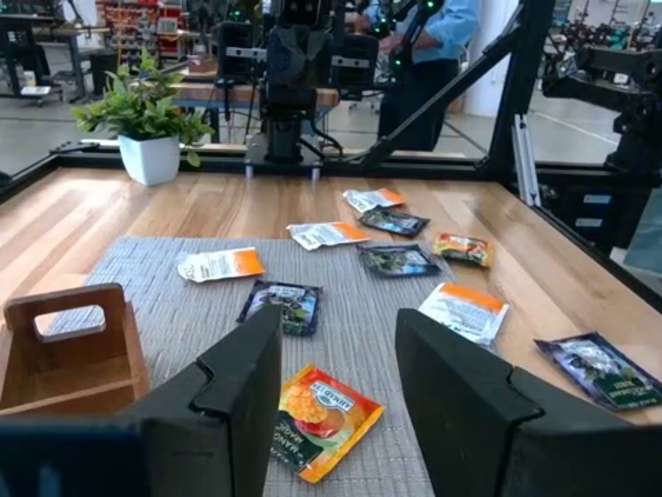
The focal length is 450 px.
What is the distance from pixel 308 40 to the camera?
1.642 ft

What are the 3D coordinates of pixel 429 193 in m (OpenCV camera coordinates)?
(0.150, -0.083, 0.694)

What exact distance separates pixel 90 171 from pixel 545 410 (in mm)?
801

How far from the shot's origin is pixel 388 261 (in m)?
0.47

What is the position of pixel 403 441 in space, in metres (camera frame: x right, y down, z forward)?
(0.044, 0.117, 0.272)

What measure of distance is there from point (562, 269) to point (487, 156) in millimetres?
319

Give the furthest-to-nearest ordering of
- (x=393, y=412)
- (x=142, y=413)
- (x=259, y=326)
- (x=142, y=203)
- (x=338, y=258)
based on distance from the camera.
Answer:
(x=142, y=203) → (x=338, y=258) → (x=393, y=412) → (x=259, y=326) → (x=142, y=413)

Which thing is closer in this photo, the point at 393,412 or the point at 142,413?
the point at 142,413

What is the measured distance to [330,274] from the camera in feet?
1.47

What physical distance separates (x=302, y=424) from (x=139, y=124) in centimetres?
53.0

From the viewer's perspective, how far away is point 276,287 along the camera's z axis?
41.3cm

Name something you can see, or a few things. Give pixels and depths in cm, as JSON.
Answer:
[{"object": "yellow-red sachet", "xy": [323, 412], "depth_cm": 28.3}]

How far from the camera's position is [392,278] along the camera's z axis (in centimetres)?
44.8

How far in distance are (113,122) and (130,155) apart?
53 millimetres

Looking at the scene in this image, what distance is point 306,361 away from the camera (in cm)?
33.0

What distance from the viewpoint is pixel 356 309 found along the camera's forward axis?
0.39m

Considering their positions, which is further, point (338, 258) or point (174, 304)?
point (338, 258)

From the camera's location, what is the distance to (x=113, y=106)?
0.62 meters
